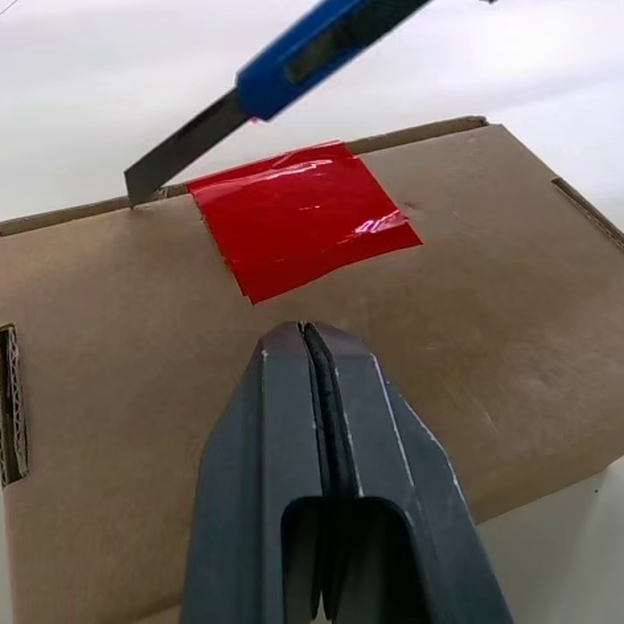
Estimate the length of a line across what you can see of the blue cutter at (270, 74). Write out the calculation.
True size ≈ 1.3 cm
Endpoints: (257, 56), (293, 104)
Size in the image = √((293 - 257)² + (104 - 56)²) = 60 px
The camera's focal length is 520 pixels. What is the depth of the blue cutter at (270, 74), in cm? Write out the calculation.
Depth = focal length · true size / size in the image = 520 · 1.3 / 60 = 11.3 cm
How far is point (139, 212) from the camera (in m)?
0.137
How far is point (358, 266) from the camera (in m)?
0.124
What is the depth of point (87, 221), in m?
0.136
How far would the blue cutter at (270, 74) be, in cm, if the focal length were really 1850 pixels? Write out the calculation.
Depth = focal length · true size / size in the image = 1850 · 1.3 / 60 = 40.1 cm
